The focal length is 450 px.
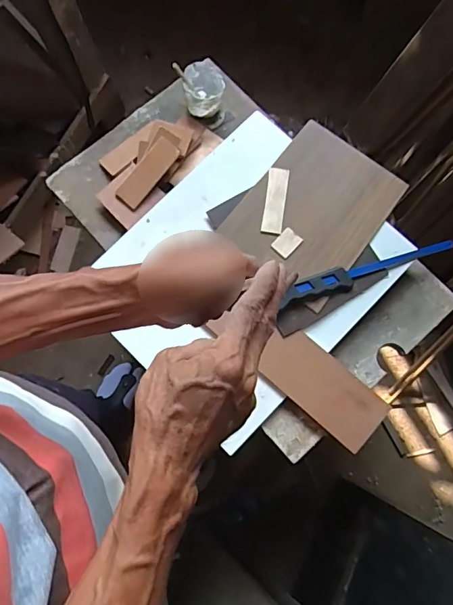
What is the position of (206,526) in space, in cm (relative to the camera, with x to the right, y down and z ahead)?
(-4.8, 53.8, 108.7)

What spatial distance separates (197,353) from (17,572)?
0.167 meters

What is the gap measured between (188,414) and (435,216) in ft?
2.934

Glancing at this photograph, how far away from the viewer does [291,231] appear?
66.5 centimetres

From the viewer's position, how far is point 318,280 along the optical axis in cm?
64.1

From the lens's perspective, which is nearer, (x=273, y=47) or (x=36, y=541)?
(x=36, y=541)

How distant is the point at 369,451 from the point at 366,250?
701 mm

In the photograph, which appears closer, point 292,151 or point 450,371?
point 292,151

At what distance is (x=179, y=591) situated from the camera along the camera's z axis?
102.2 cm

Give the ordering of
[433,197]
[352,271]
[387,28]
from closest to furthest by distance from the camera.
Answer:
[352,271] < [433,197] < [387,28]

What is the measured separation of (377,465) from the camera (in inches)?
45.55

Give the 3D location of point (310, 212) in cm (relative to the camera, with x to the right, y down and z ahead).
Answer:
(12.5, -13.4, 67.4)

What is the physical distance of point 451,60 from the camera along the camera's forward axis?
2.388ft

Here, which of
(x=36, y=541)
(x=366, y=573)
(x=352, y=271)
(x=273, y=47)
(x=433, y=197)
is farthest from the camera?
(x=273, y=47)

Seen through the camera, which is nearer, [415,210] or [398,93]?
[398,93]

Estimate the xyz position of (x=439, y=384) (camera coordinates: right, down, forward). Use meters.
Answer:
(0.556, 0.213, 1.186)

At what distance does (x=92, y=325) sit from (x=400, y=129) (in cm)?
79.5

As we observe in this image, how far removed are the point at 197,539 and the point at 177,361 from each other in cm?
92.8

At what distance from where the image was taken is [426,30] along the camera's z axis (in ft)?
2.378

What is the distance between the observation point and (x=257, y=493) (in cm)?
111.0

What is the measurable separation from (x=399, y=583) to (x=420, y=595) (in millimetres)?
48

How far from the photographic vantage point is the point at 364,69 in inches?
57.53

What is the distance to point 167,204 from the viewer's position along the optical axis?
693mm
